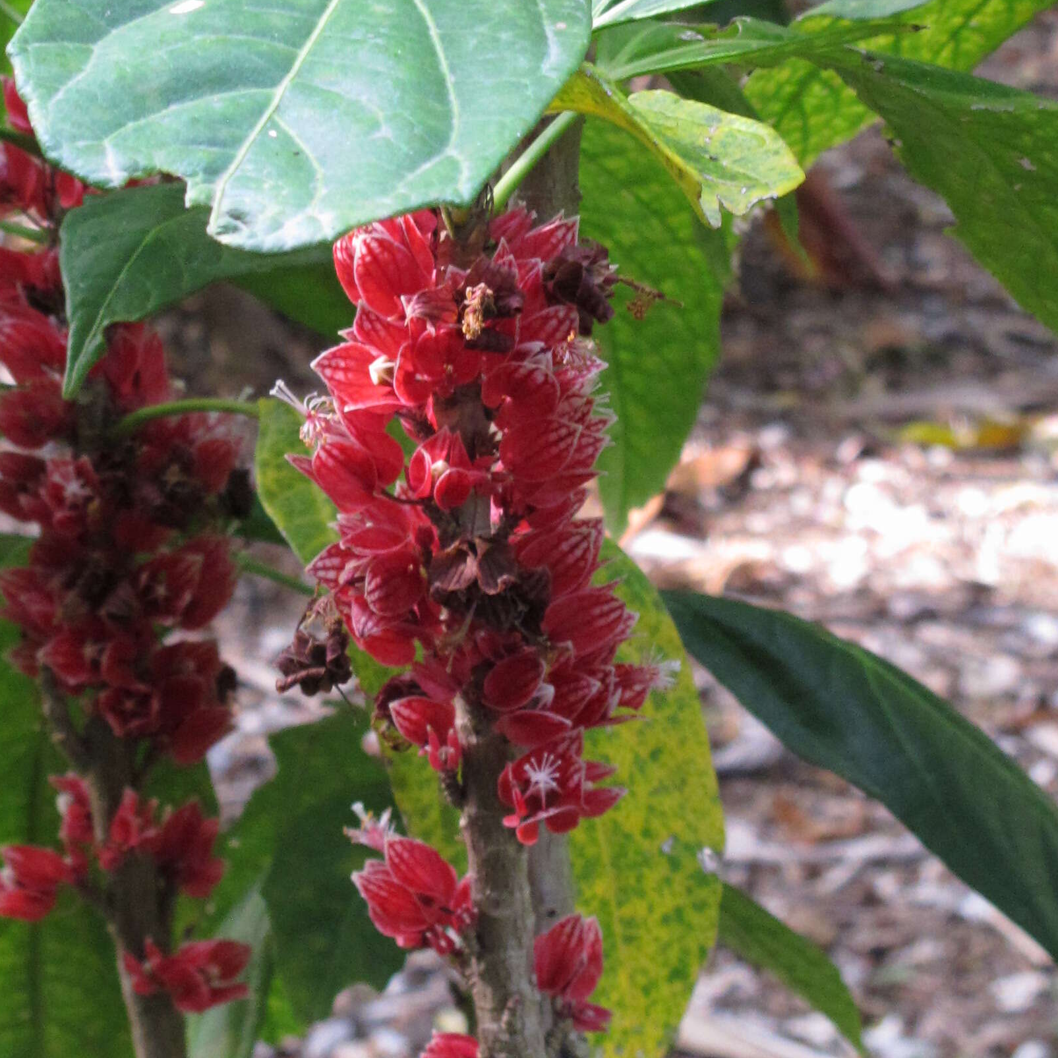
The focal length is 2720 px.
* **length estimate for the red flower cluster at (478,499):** 19 centimeters
